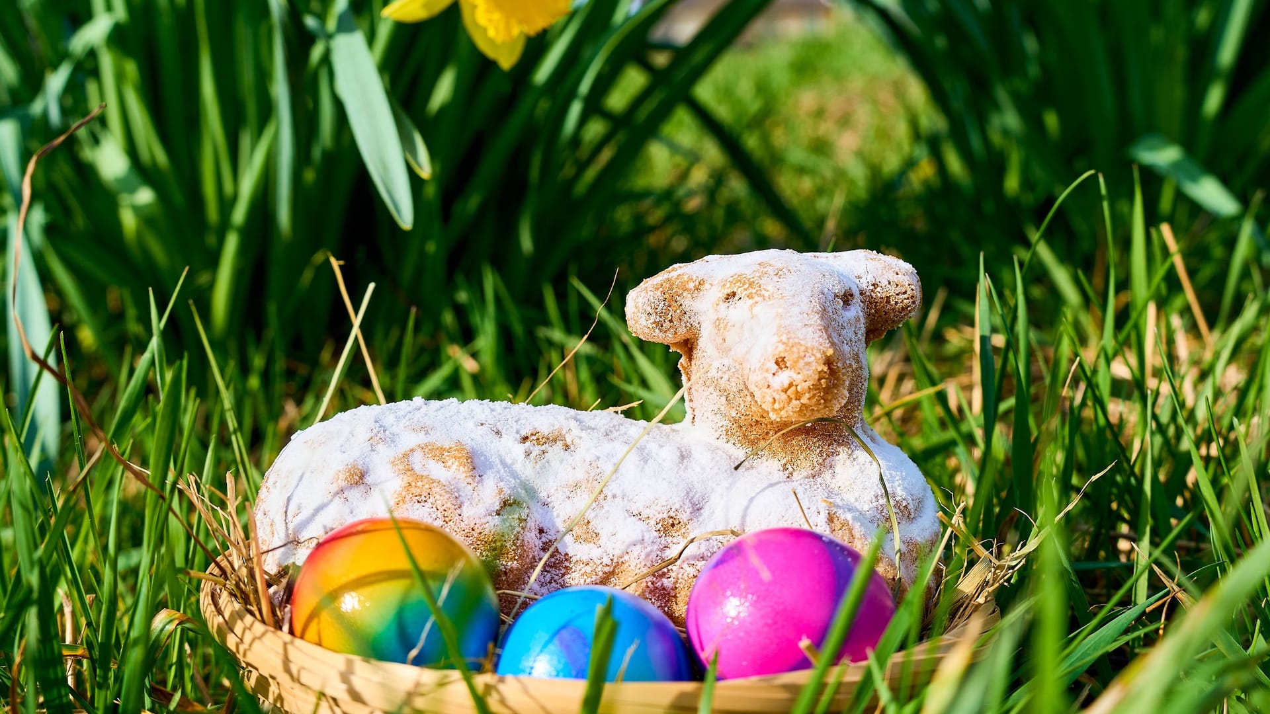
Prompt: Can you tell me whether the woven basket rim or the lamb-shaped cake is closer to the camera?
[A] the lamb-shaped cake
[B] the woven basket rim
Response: [B]

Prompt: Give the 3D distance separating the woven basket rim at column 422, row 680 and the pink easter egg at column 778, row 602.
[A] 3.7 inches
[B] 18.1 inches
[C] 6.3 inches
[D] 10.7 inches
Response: [A]

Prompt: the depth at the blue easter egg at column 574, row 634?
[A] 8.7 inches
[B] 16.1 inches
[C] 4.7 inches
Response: [B]

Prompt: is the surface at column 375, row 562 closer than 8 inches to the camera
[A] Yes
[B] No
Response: [B]

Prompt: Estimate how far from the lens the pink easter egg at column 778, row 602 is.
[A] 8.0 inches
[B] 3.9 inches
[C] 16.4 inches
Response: [C]

